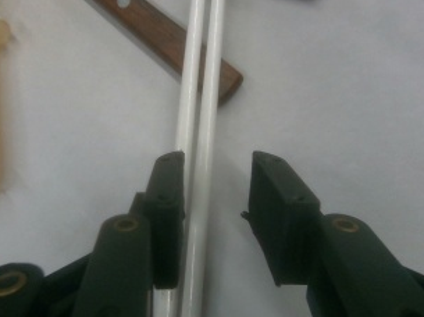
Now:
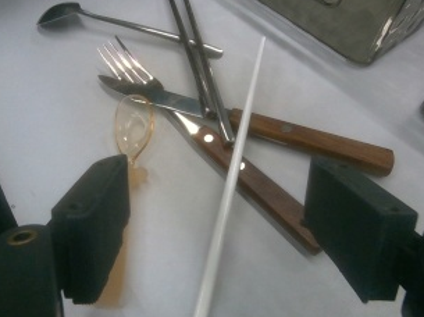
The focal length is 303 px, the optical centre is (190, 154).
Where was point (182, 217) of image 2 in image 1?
[64, 80]
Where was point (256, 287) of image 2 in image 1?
[154, 150]
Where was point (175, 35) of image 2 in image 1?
out of view
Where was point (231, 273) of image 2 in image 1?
[125, 138]
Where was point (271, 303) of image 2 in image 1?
hidden
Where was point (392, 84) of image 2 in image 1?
out of view
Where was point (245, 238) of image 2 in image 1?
[140, 96]
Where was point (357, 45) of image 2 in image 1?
out of view
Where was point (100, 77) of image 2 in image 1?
out of view
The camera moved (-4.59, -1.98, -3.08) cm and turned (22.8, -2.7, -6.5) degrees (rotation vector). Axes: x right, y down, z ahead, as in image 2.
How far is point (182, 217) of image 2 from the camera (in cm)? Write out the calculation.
Same point in image 1: (64, 80)
Lens distortion: small
With the camera's turn undone = (64, 80) rotated by (-22.8, 2.7, 6.5) degrees = (85, 190)
Parallax in x = 85 - 182 = -97 px
Pixels from centre = 85 - 190 = -105 px
Depth = (focal length * move right - pixels from centre * move ahead) / parallax = (303 * (-4.59) - (-105) * (-3.08)) / (-97) = (-1390.77 - 323.4) / (-97) = -1714.17 / (-97) = 17.7 cm
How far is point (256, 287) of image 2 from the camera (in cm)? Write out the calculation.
Same point in image 1: (154, 150)
Lens distortion: small
With the camera's turn undone = (154, 150) rotated by (-22.8, 2.7, 6.5) degrees = (160, 272)
Parallax in x = 160 - 256 = -96 px
Pixels from centre = 160 - 190 = -30 px
Depth = (focal length * move right - pixels from centre * move ahead) / parallax = (303 * (-4.59) - (-30) * (-3.08)) / (-96) = (-1390.77 - 92.4) / (-96) = -1483.17 / (-96) = 15.4 cm
